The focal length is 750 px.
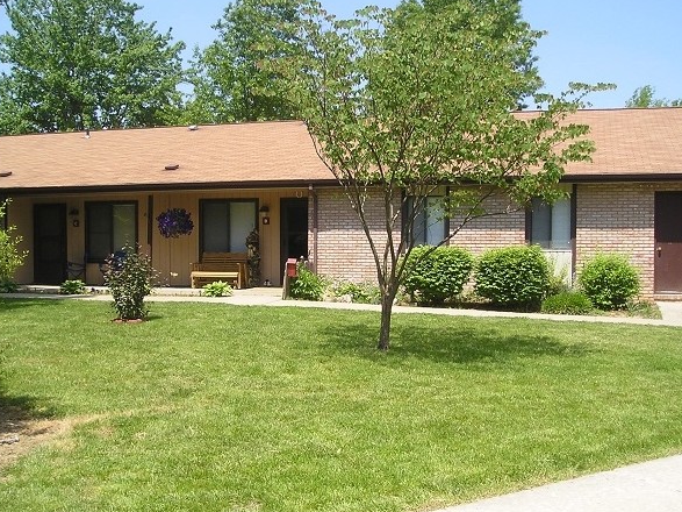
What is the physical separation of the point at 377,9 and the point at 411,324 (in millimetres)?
5391

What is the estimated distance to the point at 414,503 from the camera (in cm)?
465

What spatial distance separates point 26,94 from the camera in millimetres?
41689

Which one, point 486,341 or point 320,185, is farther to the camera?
point 320,185

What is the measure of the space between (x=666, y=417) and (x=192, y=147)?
56.0ft

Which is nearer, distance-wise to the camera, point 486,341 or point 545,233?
point 486,341

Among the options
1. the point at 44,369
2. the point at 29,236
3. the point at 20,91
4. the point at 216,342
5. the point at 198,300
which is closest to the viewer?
the point at 44,369

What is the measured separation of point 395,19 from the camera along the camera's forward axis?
31.2 feet

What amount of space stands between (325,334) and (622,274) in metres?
6.63

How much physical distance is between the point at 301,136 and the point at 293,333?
415 inches

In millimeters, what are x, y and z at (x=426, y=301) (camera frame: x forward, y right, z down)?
(15811, 1820, 971)

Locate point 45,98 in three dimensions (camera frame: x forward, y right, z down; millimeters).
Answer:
(41443, -16191, -8643)

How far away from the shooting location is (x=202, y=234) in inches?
777

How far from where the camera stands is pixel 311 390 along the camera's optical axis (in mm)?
7780

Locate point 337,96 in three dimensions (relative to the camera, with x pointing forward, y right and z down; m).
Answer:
(9.50, -0.04, -2.03)

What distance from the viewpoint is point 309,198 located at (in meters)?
17.5

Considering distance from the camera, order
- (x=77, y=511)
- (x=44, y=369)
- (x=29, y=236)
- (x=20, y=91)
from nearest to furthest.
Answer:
(x=77, y=511), (x=44, y=369), (x=29, y=236), (x=20, y=91)

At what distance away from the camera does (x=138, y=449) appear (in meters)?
5.76

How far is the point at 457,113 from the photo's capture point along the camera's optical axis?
8958 millimetres

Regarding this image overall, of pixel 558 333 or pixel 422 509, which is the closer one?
pixel 422 509

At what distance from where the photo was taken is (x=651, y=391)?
25.5ft

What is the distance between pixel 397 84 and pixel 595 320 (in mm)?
6602

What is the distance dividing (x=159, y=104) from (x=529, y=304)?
33350mm
